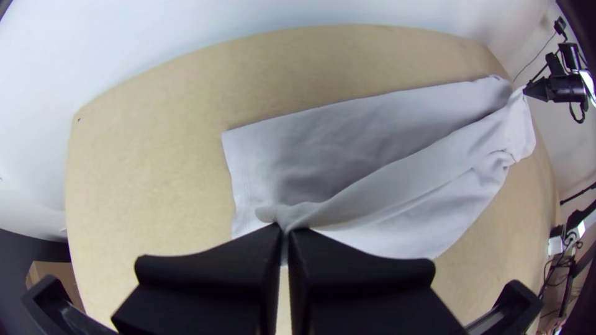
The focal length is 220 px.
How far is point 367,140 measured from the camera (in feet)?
0.676

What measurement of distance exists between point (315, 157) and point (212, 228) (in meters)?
0.117

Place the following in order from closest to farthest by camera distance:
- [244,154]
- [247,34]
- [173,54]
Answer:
1. [244,154]
2. [173,54]
3. [247,34]

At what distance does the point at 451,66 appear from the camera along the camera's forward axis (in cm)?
31.0

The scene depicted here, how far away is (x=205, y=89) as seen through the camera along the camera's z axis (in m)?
0.239

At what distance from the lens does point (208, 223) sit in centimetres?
19.0

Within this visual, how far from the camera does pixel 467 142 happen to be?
0.676ft

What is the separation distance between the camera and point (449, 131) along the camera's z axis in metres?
0.220

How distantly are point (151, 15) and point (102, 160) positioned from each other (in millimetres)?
201

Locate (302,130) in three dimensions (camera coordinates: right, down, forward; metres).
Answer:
(0.017, -0.039, 0.208)

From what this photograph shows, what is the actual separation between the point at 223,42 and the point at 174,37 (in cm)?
7.7

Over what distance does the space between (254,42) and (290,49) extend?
55 millimetres

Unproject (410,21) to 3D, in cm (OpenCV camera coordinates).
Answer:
(30.7, -36.2, 35.8)

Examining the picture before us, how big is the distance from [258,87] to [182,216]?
0.168 metres

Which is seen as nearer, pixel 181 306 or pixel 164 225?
pixel 181 306

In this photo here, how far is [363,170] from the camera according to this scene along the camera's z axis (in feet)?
0.639

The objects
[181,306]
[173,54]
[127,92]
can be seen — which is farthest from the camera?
[173,54]

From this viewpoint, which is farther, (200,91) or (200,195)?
(200,91)

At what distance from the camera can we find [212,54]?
260mm

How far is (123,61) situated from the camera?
8.68 inches

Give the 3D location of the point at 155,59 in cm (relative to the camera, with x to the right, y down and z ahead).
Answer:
(-19.8, -17.0, 25.4)

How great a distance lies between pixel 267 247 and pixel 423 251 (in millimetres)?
196

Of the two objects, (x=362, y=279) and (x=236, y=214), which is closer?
(x=362, y=279)
